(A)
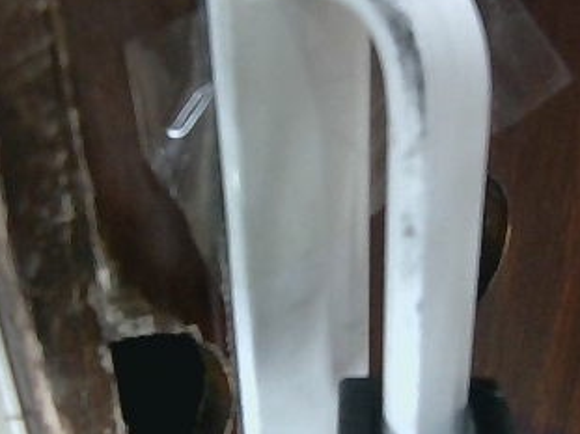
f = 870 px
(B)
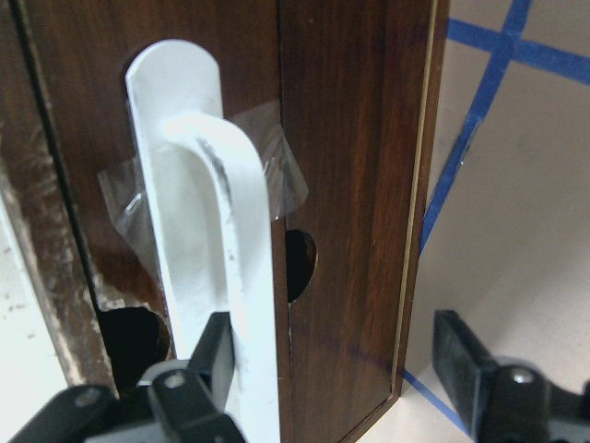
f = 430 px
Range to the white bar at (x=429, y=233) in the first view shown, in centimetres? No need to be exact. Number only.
12
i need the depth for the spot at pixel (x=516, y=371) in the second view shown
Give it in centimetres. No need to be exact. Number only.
10
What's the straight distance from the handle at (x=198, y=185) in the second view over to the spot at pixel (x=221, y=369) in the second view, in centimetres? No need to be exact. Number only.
6
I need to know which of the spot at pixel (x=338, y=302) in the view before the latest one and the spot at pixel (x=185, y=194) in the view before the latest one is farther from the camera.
spot at pixel (x=338, y=302) in the view before the latest one
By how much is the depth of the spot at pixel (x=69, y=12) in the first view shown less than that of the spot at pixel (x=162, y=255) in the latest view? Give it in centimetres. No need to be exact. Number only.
3
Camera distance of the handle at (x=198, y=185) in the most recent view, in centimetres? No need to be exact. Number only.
14
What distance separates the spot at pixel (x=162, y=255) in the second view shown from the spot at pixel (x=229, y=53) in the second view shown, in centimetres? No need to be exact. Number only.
7
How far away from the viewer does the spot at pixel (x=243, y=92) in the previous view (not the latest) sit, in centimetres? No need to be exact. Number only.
12
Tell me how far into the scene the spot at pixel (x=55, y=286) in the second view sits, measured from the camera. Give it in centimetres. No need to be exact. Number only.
12
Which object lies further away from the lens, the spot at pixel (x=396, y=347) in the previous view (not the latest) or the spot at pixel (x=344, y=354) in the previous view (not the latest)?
spot at pixel (x=344, y=354) in the previous view (not the latest)
